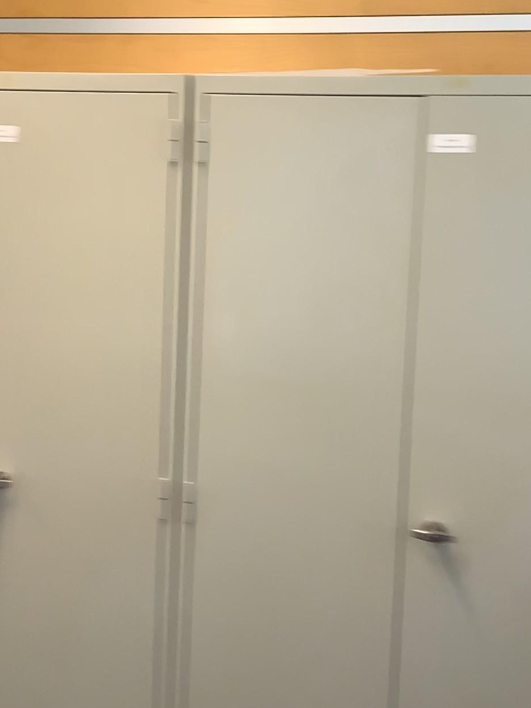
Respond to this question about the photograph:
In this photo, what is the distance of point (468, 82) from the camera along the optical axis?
70.9 inches

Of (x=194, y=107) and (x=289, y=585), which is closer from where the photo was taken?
(x=194, y=107)

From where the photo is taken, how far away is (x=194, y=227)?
1.96 metres

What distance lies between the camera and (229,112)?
190cm

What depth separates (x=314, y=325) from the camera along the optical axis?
194 cm

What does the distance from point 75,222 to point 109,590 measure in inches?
33.2

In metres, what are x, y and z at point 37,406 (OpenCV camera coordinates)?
(-0.53, 0.12, 2.12)

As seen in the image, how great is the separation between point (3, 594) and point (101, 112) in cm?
116

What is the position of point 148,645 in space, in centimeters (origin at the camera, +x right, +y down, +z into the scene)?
(-27, 66, 214)

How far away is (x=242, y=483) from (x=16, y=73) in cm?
106

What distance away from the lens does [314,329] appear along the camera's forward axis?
6.37ft

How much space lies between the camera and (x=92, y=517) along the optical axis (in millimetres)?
2128

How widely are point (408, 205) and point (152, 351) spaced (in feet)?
2.12

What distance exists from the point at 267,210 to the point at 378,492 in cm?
64

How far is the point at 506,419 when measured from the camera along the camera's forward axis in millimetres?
1880

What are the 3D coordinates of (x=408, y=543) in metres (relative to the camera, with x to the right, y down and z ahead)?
(0.30, 0.40, 1.97)

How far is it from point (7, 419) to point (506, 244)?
47.0 inches

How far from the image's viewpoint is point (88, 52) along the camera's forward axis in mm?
2483

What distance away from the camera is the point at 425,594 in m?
1.98
